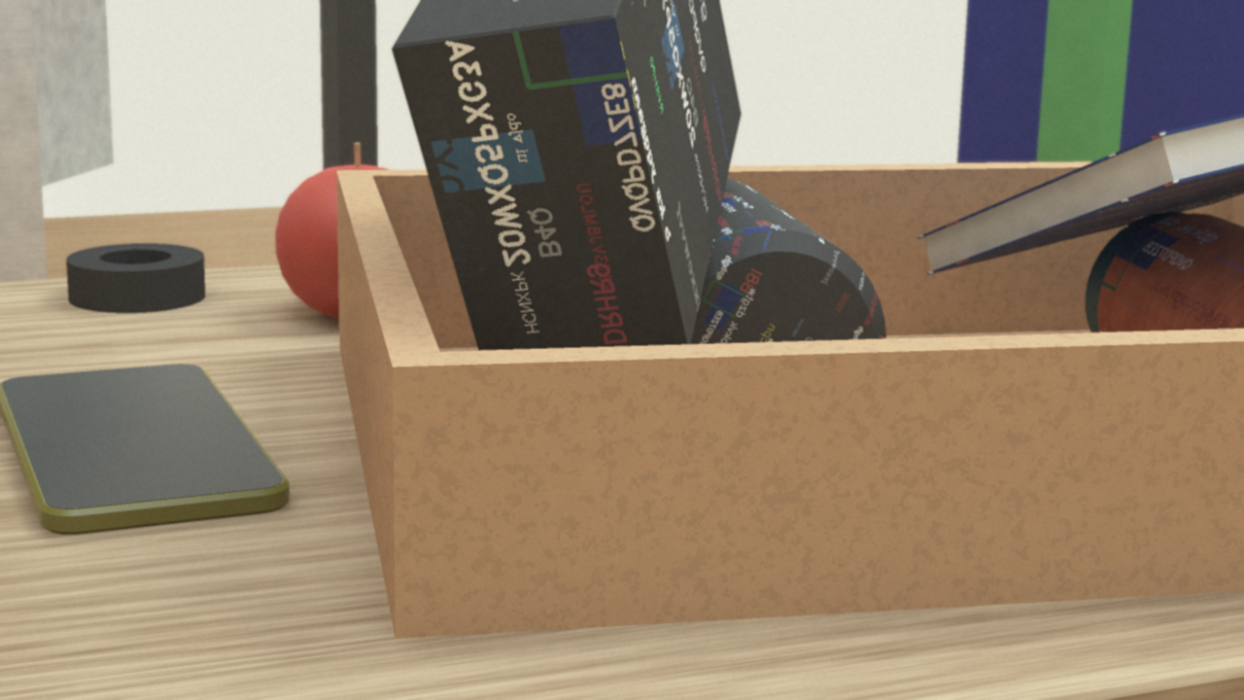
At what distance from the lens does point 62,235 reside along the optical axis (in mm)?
4774

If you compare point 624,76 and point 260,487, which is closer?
point 624,76

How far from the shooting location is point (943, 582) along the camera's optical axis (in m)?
0.54

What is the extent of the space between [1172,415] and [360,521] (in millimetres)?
246

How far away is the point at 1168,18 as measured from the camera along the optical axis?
357.7 centimetres

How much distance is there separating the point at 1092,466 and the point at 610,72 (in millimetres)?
174

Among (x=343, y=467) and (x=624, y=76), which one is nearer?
(x=624, y=76)

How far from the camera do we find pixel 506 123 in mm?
549

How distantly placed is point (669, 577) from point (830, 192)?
319 millimetres

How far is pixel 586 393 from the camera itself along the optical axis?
0.51 m

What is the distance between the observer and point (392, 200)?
77.3 cm

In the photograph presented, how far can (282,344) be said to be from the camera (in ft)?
2.64

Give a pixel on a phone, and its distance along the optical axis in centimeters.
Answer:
(135, 449), 63.9 centimeters

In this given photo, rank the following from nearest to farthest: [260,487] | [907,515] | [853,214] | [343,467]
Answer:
[907,515] < [260,487] < [343,467] < [853,214]

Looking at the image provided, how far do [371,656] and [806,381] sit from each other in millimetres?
136

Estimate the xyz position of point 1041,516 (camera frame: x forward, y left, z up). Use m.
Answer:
(0.541, -0.117, -0.047)

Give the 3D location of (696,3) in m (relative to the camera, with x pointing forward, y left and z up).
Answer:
(0.645, -0.025, 0.116)

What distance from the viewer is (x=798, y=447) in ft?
1.71
